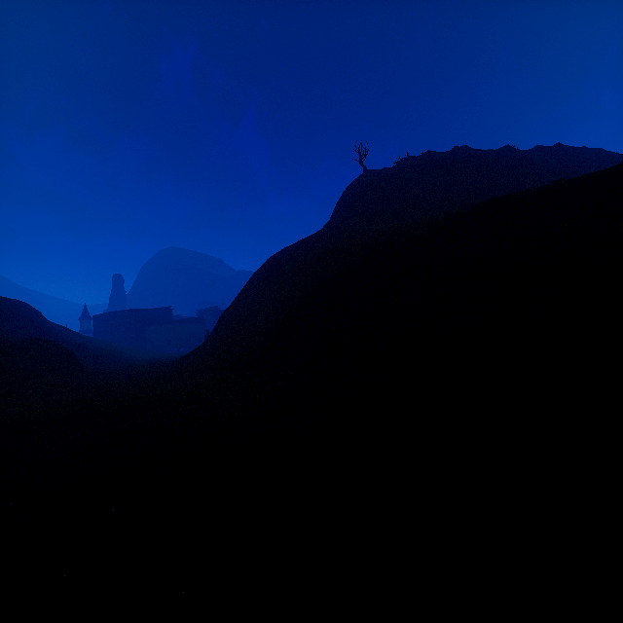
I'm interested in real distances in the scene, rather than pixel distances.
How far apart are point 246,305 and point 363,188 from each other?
1964cm

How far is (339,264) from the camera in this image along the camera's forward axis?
19453mm

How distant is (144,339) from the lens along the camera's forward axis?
262 feet

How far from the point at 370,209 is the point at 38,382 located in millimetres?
30763

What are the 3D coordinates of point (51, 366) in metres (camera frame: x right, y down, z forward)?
(-20.05, 4.23, 23.98)

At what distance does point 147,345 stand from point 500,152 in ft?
264

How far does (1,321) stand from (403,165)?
49422 mm

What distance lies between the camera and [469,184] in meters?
29.8

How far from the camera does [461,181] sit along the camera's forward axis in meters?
30.8

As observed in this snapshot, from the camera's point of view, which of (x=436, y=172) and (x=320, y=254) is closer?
(x=320, y=254)

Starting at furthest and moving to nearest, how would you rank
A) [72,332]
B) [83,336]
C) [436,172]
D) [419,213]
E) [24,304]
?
1. [83,336]
2. [72,332]
3. [24,304]
4. [436,172]
5. [419,213]

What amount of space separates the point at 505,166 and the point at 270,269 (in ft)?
86.8

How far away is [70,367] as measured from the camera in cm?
2564

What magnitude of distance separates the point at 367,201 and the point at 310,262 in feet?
48.1

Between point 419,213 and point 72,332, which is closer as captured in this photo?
point 419,213

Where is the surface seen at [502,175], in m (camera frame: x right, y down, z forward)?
(19.03, -13.51, 30.98)

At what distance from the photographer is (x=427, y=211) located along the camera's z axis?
85.3 feet

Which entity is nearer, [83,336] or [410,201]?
[410,201]

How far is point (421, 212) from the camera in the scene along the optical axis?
26.2 metres

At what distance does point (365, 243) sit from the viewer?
2027 centimetres

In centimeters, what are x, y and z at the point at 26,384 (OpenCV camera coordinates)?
(-1645, 419, 1800)

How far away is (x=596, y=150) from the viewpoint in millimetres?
38688

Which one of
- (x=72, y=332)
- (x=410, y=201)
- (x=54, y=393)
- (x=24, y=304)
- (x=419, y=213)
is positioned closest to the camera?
(x=54, y=393)
